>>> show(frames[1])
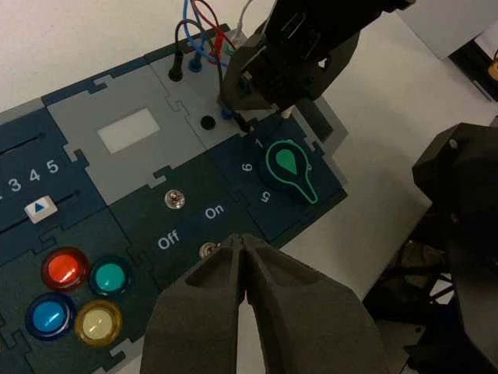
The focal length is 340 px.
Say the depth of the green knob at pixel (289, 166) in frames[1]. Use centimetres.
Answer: 30.1
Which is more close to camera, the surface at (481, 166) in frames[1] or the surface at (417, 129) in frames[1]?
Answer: surface at (481, 166) in frames[1]
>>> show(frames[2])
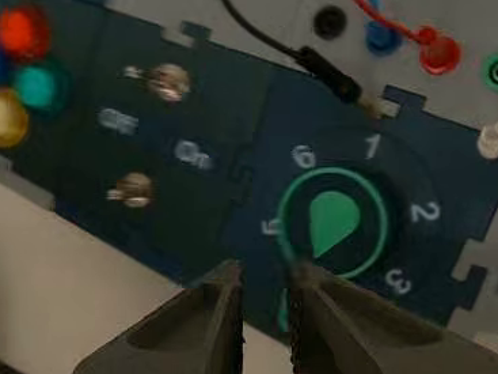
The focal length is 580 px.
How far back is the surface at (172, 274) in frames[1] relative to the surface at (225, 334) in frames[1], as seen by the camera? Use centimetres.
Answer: 19.3
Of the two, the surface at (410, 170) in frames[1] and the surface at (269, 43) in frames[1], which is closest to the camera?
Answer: surface at (269, 43) in frames[1]
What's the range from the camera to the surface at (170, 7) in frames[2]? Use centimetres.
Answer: 26.4
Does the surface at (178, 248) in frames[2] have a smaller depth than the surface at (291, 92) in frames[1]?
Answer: No
